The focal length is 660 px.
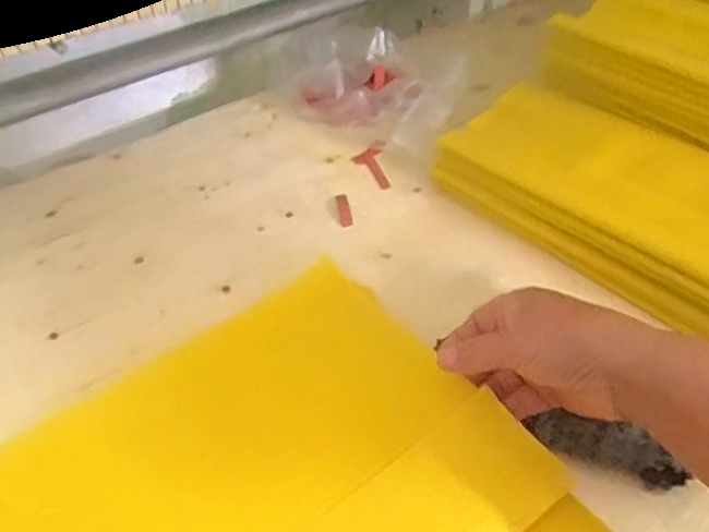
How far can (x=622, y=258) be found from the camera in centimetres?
51.8

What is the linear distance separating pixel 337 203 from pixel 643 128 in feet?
0.940

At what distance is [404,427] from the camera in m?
0.398

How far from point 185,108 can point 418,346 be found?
0.530 meters

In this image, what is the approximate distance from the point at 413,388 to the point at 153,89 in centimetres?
54.5

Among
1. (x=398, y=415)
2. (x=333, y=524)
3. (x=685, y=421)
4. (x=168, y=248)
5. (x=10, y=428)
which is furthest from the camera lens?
(x=168, y=248)

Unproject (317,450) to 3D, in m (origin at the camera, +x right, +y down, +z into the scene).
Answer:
(-0.022, 0.110, 0.396)

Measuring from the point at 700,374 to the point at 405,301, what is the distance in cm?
26.1

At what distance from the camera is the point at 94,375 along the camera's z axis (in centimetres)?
49.8

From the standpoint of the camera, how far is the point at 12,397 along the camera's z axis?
47.6 centimetres

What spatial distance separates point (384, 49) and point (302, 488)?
54.7 cm

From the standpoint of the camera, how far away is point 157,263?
0.580 m

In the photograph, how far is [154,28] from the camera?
0.668m

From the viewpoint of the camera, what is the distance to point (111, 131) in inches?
30.36

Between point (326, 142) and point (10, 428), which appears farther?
point (326, 142)

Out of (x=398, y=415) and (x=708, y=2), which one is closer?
(x=398, y=415)

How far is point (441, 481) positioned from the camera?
373 mm

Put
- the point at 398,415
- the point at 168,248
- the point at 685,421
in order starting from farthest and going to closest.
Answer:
the point at 168,248
the point at 398,415
the point at 685,421

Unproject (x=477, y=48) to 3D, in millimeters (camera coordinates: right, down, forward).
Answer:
(169, -299, 912)

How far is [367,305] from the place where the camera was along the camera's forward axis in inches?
18.43

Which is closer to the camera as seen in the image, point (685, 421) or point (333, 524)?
point (685, 421)

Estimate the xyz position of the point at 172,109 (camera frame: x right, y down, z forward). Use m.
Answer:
(-0.223, -0.192, 0.814)

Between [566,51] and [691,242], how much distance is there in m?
0.231
